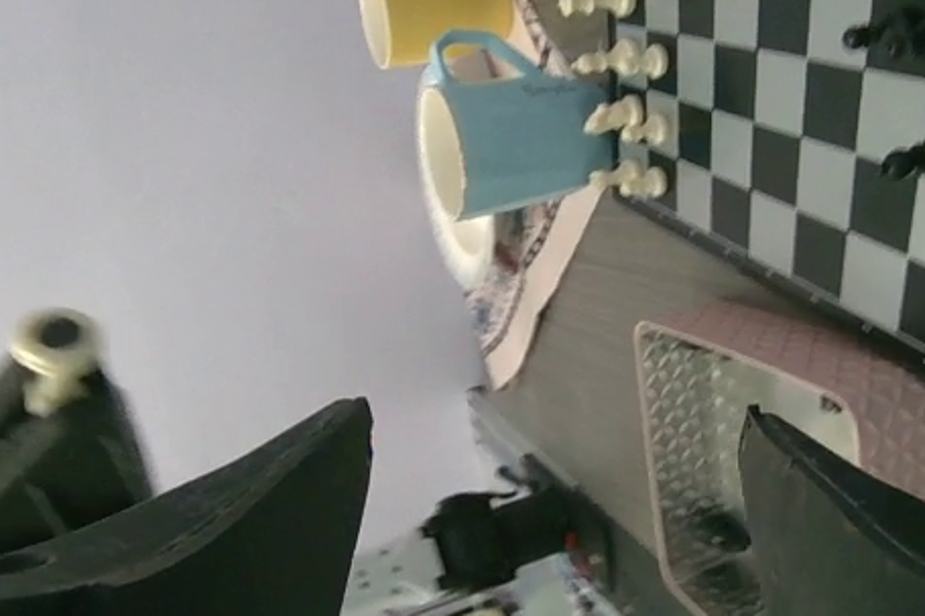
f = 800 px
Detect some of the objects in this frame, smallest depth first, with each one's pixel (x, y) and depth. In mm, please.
white chess piece: [625, 57], 420 mm
white chess piece: [655, 129], 425 mm
white chess piece: [651, 183], 442 mm
white chess piece: [629, 110], 443 mm
blue mug: [486, 147], 458 mm
white chess piece: [627, 171], 462 mm
white plate: [466, 247], 764 mm

